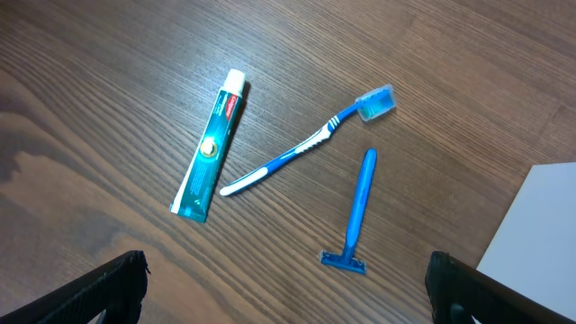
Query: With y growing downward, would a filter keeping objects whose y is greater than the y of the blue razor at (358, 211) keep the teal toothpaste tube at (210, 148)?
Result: no
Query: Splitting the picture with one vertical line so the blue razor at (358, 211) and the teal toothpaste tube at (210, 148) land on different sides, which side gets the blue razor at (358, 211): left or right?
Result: right
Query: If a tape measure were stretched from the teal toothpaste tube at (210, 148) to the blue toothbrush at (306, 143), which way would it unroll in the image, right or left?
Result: right
